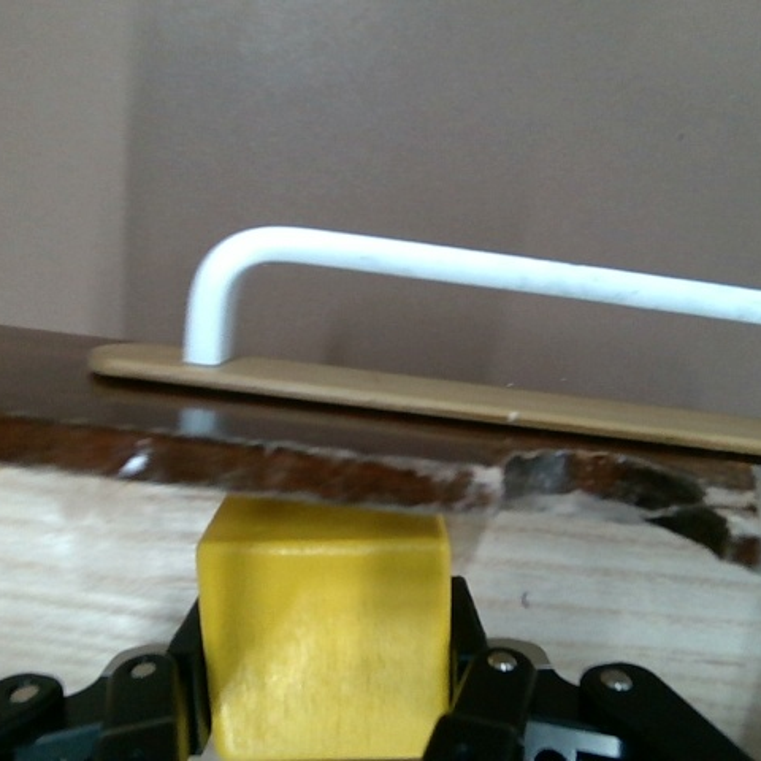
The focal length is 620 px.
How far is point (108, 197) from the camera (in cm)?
25.6
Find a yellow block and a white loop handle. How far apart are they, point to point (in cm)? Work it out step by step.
Yellow block: at (322, 642), depth ≈ 12.2 cm
White loop handle: at (531, 278), depth ≈ 12.7 cm
Difference across the image ≈ 8.5 cm
Depth difference = 12.7 - 12.2 = 0.5 cm
Distance = sqrt(difference across the image^2 + depth difference^2) = sqrt(8.5^2 + 0.5^2) = 8.5 cm
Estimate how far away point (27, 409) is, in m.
0.093
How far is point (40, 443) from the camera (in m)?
0.090
